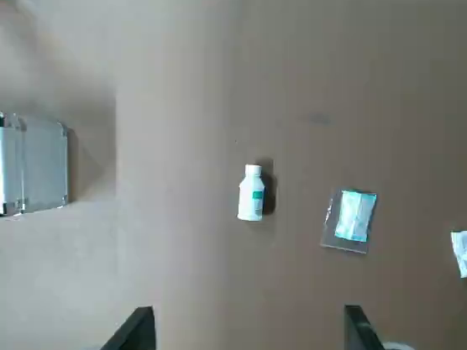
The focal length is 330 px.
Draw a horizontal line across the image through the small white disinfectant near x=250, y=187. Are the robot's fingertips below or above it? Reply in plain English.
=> The robot's fingertips appear below the small white disinfectant near x=250, y=187 in the image.
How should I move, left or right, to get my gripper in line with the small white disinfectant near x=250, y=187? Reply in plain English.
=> Compared with the jaws, the small white disinfectant near x=250, y=187 is off to the left.
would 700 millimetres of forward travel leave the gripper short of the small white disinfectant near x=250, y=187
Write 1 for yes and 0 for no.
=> 0
